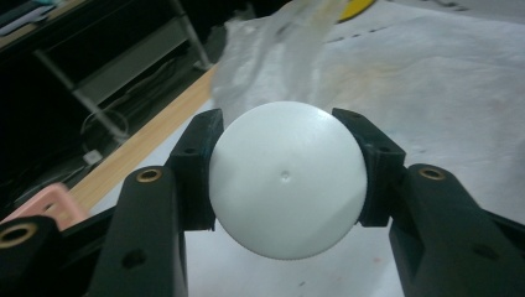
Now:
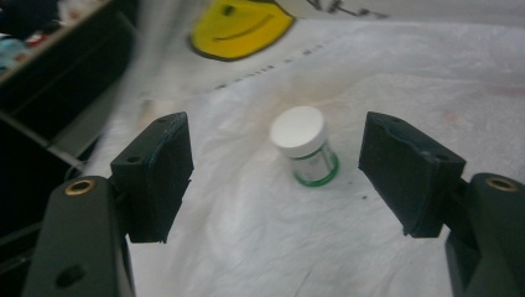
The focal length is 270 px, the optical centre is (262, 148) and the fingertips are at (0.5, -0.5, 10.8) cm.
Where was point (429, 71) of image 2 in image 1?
[476, 58]
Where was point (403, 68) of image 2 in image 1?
[455, 54]
